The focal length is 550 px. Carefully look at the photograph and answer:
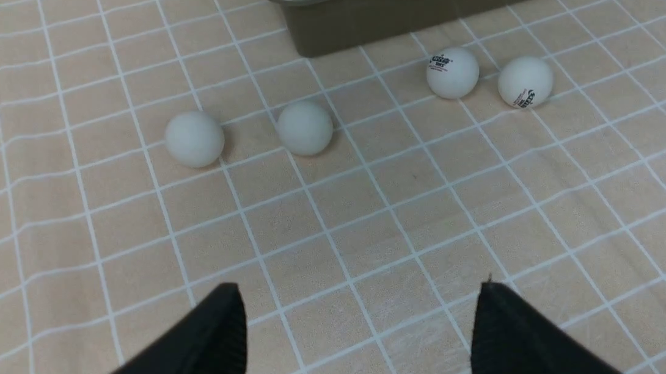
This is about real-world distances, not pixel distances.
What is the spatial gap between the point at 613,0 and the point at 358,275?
1.171ft

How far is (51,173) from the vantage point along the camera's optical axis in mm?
394

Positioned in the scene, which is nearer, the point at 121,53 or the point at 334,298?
the point at 334,298

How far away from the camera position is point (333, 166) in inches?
15.65

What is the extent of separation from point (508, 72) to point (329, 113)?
0.454 feet

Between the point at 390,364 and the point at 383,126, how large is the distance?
0.580 feet

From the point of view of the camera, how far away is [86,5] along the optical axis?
19.16 inches

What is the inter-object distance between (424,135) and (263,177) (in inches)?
4.87

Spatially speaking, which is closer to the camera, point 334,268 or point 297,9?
point 334,268

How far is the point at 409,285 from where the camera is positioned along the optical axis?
13.77 inches

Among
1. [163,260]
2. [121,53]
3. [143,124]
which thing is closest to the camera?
[163,260]

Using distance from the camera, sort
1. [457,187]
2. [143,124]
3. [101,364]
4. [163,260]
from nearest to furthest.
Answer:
[101,364]
[163,260]
[457,187]
[143,124]

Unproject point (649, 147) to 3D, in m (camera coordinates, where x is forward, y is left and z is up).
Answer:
(0.409, -0.237, 0.030)

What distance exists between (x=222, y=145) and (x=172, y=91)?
0.261ft

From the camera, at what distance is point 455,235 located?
1.209ft

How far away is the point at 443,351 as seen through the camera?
32.8 centimetres

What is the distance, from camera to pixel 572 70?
17.69 inches

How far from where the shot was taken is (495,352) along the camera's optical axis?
0.320ft

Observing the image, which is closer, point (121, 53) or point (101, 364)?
point (101, 364)

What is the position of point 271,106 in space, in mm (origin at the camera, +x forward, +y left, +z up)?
(427, 47, 62)

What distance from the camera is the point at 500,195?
38.5 cm

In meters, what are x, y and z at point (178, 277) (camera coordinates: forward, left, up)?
(0.353, 0.098, -0.058)

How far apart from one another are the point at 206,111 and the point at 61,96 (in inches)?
4.43
